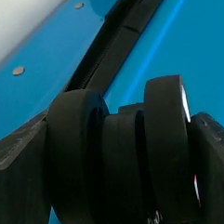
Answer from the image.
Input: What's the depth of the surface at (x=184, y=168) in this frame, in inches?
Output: about 4.5 inches
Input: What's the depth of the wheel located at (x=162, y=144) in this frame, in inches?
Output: about 4.6 inches
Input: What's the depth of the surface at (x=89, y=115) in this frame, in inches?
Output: about 5.0 inches
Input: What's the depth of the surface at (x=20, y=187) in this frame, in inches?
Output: about 3.9 inches
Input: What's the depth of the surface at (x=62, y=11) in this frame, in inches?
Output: about 14.0 inches
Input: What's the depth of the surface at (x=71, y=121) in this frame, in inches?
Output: about 4.8 inches
